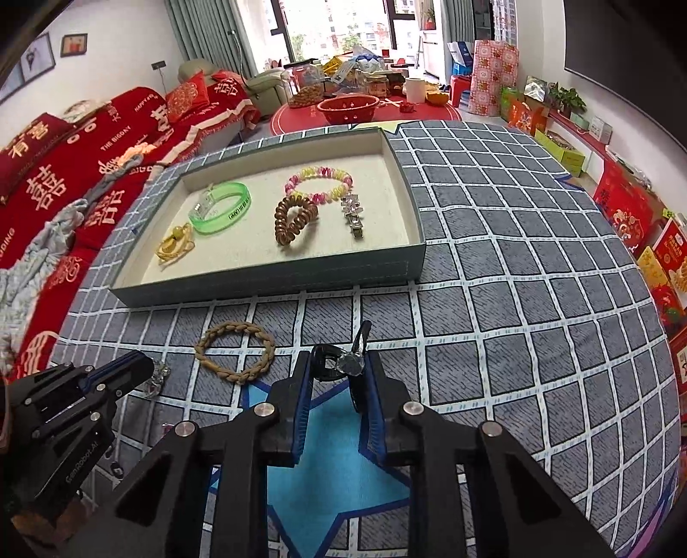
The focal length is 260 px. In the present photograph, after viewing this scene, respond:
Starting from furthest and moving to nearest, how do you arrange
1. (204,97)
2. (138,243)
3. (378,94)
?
(204,97) → (378,94) → (138,243)

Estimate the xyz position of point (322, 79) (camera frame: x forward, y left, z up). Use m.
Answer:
(0.932, 0.065, 0.995)

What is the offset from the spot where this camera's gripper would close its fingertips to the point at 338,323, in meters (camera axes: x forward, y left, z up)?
(0.041, 0.000, 0.017)

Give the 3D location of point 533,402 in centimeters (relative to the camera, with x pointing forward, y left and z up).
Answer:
(11.7, -11.9, -6.6)

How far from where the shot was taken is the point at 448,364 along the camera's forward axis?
5.71 inches

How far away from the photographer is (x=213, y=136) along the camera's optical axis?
130.9 centimetres

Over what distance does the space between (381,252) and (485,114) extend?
8.280 feet

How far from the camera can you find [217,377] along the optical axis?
0.162 m

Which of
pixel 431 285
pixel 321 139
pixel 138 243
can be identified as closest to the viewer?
pixel 431 285

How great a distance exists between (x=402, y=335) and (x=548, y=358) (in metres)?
0.103

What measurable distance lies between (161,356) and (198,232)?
0.142 m

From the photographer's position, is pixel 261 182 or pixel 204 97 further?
pixel 204 97

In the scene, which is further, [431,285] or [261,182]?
[261,182]

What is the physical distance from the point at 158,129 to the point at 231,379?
2.105m

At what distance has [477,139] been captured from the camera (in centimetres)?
30.1

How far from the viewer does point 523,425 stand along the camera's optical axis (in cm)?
11.1

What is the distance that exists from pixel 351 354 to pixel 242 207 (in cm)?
20.6

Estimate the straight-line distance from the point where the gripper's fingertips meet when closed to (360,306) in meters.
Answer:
0.057

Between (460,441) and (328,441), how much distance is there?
0.089m

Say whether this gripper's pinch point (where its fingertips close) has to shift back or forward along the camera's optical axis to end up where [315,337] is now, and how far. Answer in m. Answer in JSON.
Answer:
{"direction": "forward", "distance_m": 0.038}

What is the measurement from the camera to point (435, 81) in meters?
2.501

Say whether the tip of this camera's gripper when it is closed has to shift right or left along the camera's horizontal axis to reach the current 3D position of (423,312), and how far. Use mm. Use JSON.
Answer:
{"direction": "right", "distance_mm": 56}

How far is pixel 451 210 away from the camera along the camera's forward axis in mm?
216

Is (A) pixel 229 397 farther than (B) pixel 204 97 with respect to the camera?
No

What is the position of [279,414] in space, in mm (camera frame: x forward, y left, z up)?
(74, 17, -37)

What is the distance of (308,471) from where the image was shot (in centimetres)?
12.1

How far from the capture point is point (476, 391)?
0.130 meters
